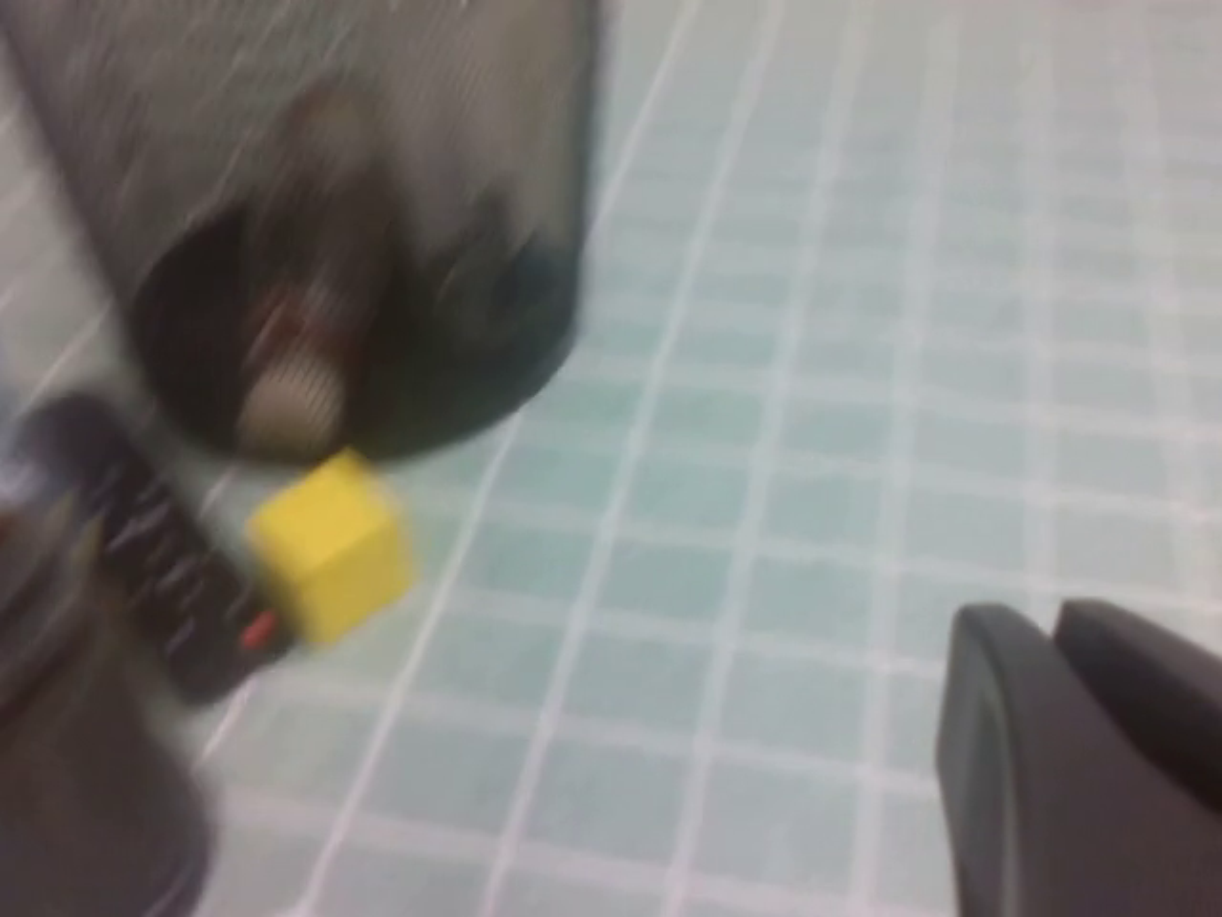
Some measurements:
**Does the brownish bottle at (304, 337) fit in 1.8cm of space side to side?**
no

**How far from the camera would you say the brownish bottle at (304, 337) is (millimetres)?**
385mm, roughly.

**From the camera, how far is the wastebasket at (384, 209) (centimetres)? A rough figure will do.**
35cm from the camera.

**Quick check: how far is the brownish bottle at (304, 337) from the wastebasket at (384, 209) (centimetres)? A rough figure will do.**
Estimated: 6cm.

